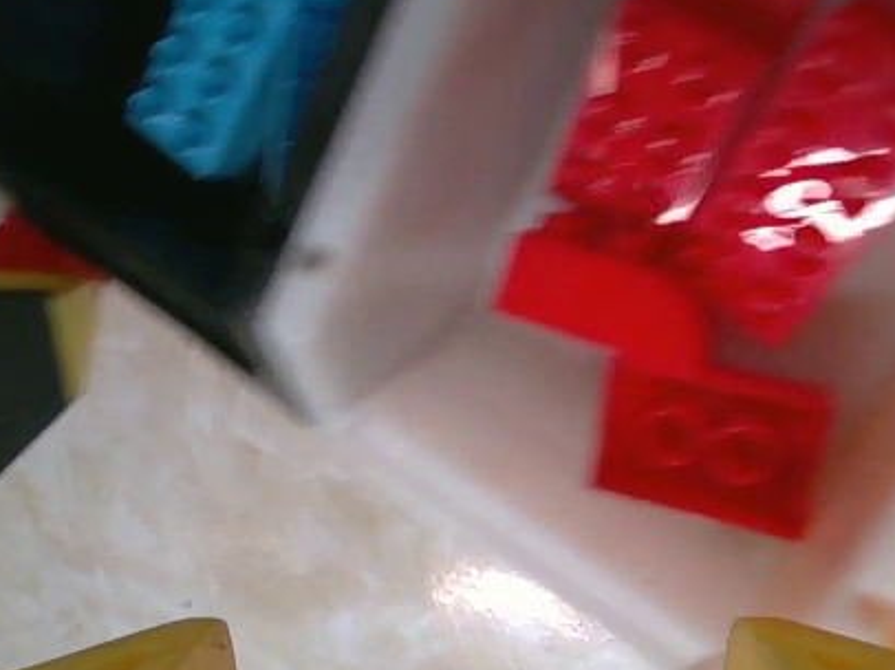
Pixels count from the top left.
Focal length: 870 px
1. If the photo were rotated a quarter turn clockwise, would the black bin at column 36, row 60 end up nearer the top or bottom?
top
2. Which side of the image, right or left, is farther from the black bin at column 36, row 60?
right
